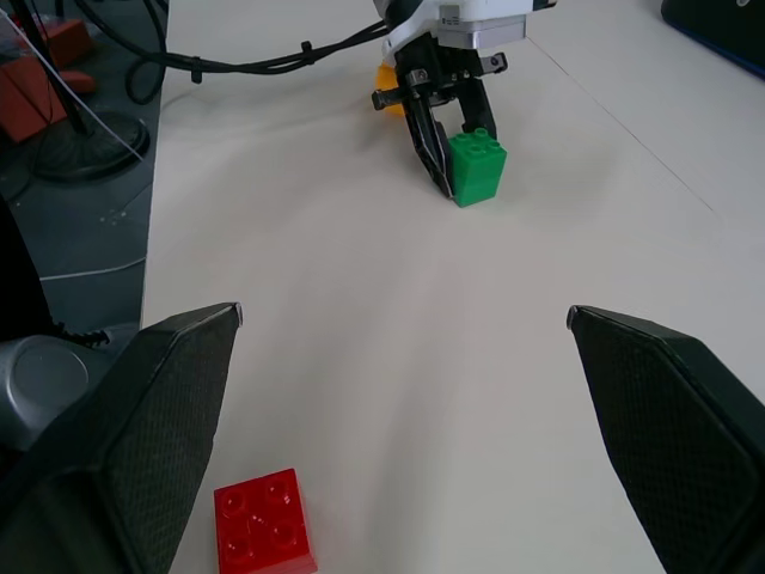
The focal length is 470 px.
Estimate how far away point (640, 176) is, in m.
0.356
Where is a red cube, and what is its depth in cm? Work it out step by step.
Location: (261, 529)
Opposite edges: (218, 539), (304, 520)
Apparent span = sqrt((304 - 218)^2 + (539 - 520)^2) = 88 px
Actual span ≈ 3.0 cm
Distance from the camera = focal length * actual span / apparent span = 470 * 3.0 / 88 = 16.0 cm
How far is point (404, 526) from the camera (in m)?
0.199
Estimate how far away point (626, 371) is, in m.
0.078
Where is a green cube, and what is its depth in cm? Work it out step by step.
Location: (479, 156)
Opposite edges: (476, 129), (481, 200)
Apparent span = sqrt((481 - 476)^2 + (200 - 129)^2) = 71 px
Actual span ≈ 4.7 cm
Distance from the camera = focal length * actual span / apparent span = 470 * 4.7 / 71 = 31.1 cm
